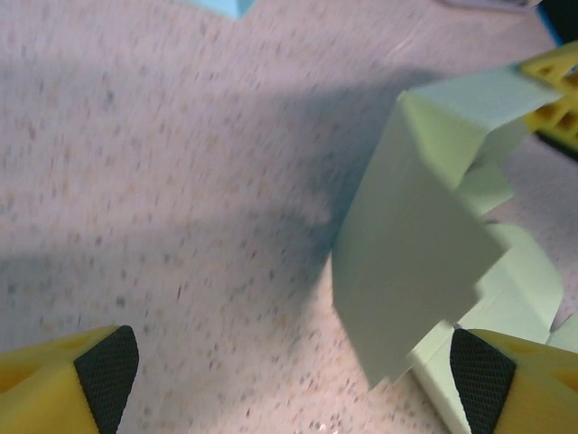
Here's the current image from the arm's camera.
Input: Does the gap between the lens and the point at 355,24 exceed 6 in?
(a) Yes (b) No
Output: a
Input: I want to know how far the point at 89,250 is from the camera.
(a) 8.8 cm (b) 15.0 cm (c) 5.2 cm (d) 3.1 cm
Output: b
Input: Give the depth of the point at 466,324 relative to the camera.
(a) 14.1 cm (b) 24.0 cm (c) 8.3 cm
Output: b
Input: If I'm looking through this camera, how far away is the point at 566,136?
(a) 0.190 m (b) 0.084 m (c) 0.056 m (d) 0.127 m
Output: a
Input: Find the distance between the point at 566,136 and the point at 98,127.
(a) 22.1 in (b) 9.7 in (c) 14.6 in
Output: b
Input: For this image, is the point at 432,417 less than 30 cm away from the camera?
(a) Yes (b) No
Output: a
